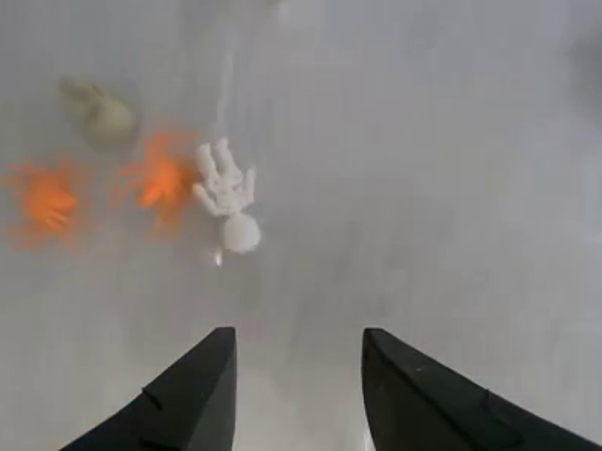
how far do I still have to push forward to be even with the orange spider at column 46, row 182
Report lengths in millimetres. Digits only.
71
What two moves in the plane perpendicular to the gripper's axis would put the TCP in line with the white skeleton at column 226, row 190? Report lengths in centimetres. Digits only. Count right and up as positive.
[-2.2, 2.4]
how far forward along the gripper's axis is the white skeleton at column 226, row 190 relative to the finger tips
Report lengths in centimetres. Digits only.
6.5
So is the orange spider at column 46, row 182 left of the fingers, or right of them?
left
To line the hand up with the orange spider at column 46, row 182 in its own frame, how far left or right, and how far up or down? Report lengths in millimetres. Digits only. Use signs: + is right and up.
[-83, 25]
